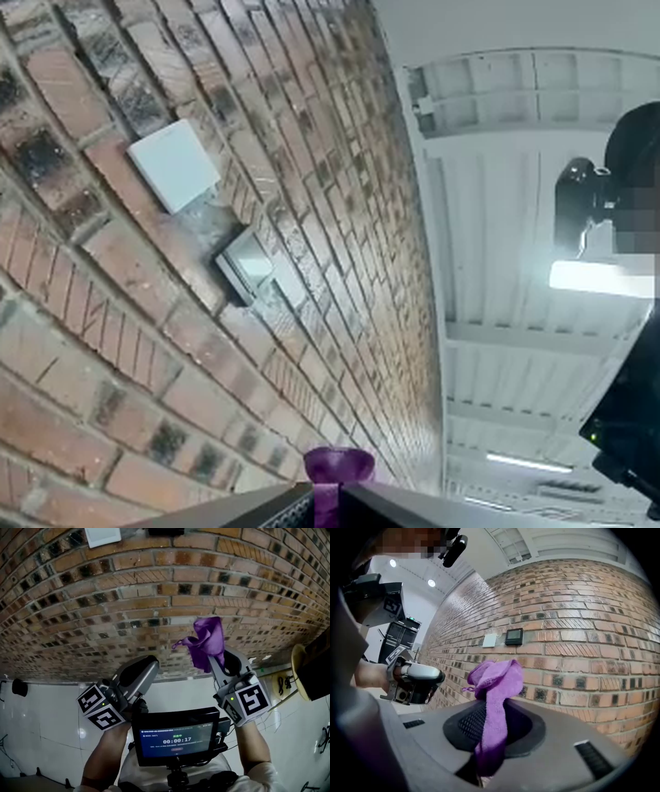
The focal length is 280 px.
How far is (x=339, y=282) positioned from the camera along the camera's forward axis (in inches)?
24.89

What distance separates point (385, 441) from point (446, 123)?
5.147ft

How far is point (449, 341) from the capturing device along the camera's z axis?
2136 mm

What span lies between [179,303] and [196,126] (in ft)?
0.75

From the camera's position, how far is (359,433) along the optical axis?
70.5 centimetres

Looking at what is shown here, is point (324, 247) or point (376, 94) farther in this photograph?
point (376, 94)

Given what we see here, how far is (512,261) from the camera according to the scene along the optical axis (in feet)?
5.45

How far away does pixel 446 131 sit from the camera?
1.38 meters

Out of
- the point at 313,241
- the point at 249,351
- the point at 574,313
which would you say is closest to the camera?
the point at 249,351

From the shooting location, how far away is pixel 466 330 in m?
2.13

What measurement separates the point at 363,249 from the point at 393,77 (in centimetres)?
78.1

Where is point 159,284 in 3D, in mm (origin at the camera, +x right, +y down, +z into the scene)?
(-191, 16, 282)

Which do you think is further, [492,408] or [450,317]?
[492,408]

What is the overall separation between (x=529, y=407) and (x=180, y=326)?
3370 mm

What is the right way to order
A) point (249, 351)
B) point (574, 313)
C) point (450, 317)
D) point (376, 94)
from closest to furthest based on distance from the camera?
point (249, 351) < point (376, 94) < point (574, 313) < point (450, 317)

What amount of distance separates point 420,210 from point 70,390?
4.274 ft

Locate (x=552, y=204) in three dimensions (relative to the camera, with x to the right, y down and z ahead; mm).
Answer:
(1215, -382, 1347)

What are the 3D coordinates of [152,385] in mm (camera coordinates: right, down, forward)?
(-201, 127, 255)

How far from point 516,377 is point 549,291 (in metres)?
1.05

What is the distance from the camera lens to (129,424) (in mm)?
223

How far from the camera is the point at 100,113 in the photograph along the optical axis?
233mm

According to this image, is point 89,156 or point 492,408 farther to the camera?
point 492,408

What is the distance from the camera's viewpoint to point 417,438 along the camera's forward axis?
1.40 metres
